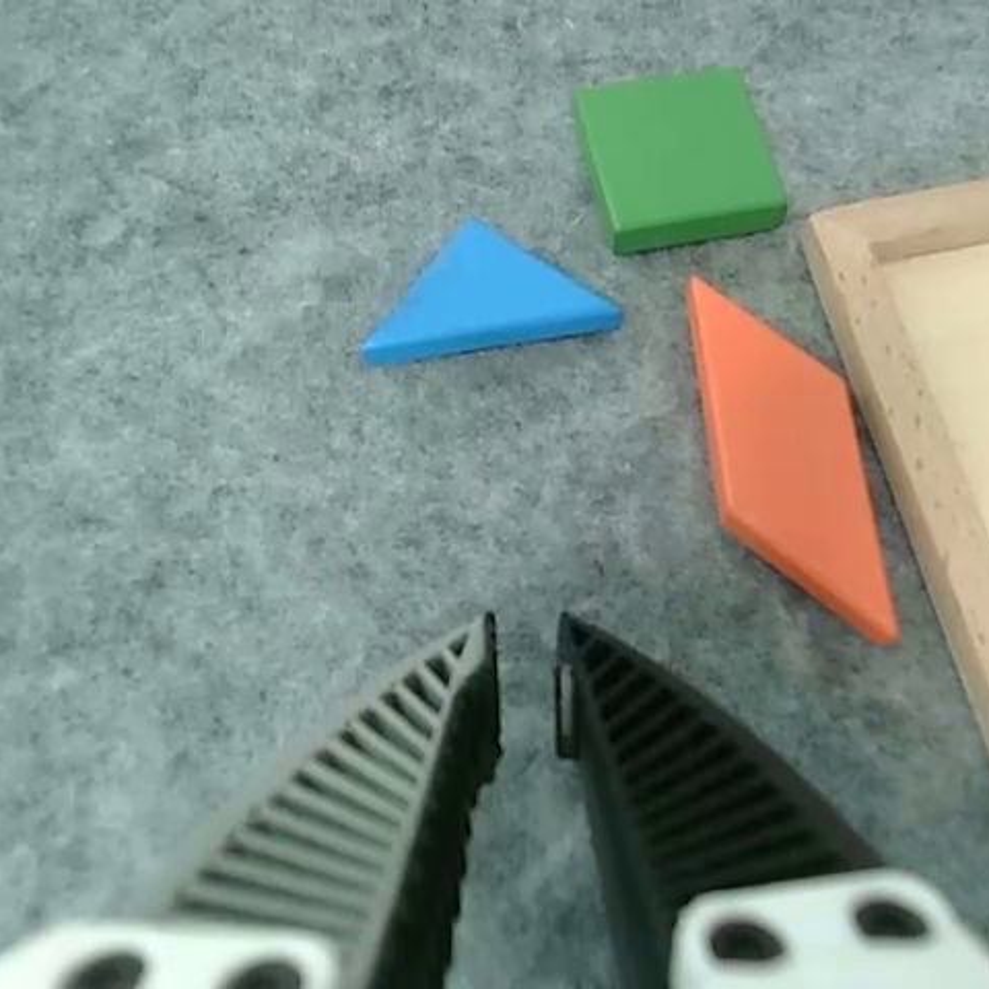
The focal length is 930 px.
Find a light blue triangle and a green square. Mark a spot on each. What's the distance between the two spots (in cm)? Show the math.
Light blue triangle: at (491, 299), depth ≈ 16.6 cm
Green square: at (680, 159), depth ≈ 17.5 cm
Offset across the image ≈ 4.4 cm
Depth offset = 17.5 - 16.6 = 0.9 cm
Distance = √(offset across the image² + depth offset²) = √(4.4² + 0.9²) = 4.5 cm
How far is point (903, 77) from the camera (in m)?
0.19
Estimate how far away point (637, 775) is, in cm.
9.8
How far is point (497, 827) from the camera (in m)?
0.14
